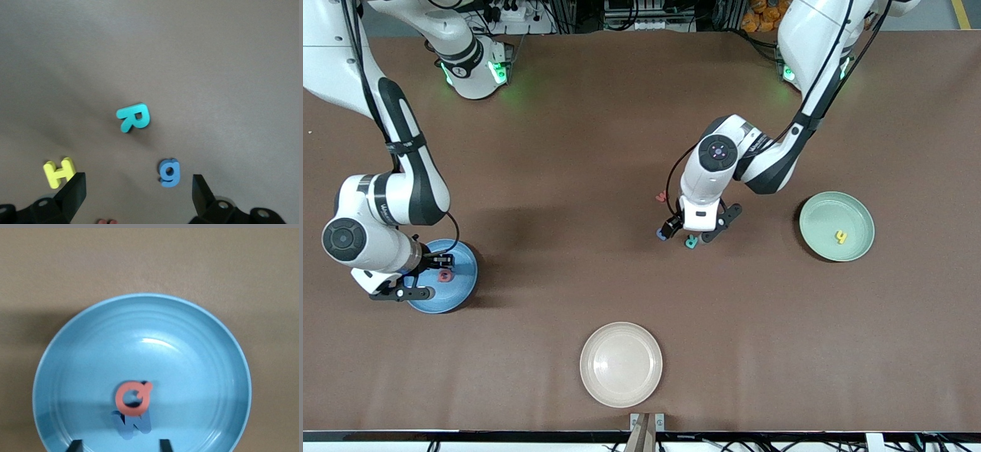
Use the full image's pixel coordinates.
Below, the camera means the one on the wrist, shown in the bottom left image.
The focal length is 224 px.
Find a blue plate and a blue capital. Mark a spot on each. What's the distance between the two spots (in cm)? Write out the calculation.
Blue plate: pixel (65, 372), depth: about 20.2 cm
Blue capital: pixel (133, 426), depth: about 22.1 cm
Gap in the image plane: about 8.2 cm
Depth gap = 22.1 - 20.2 = 1.9 cm
Straight-line distance = sqrt(gap in the image plane^2 + depth gap^2) = sqrt(8.2^2 + 1.9^2) = 8.4 cm
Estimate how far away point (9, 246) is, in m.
0.187
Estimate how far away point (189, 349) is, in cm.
21.0
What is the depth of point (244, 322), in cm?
21.7
